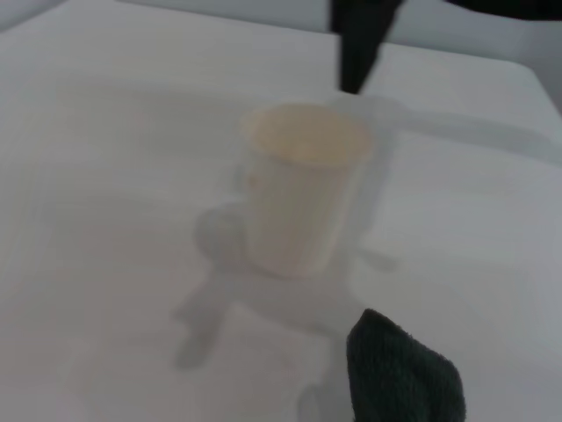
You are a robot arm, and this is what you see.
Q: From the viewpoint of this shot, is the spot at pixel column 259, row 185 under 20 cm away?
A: no
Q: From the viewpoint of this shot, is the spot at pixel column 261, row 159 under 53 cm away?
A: yes
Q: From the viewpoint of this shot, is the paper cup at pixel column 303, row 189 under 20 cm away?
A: no
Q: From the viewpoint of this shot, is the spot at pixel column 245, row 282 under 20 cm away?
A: no
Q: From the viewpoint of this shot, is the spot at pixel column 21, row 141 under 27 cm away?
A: no
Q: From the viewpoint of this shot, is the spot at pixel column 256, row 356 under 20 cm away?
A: no
